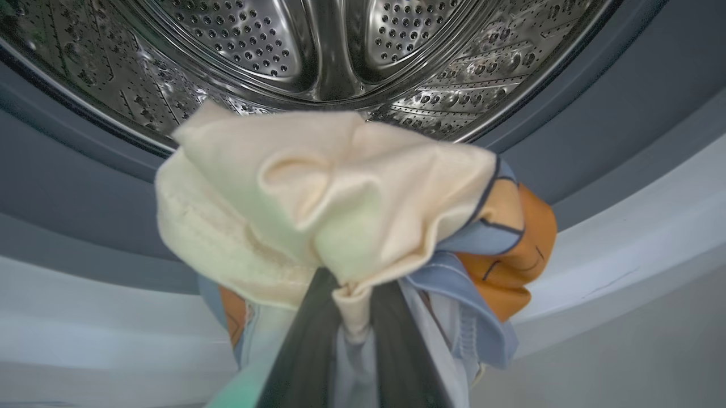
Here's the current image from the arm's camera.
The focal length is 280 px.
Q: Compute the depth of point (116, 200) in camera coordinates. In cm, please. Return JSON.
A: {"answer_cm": 13.1}
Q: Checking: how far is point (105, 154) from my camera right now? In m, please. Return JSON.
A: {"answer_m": 0.139}
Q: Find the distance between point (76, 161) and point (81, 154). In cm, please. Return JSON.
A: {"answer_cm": 0.5}
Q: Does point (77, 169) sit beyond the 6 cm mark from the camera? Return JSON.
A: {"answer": true}
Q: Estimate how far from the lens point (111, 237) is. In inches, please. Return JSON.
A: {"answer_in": 4.8}
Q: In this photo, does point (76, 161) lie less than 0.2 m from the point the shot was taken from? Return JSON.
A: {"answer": true}
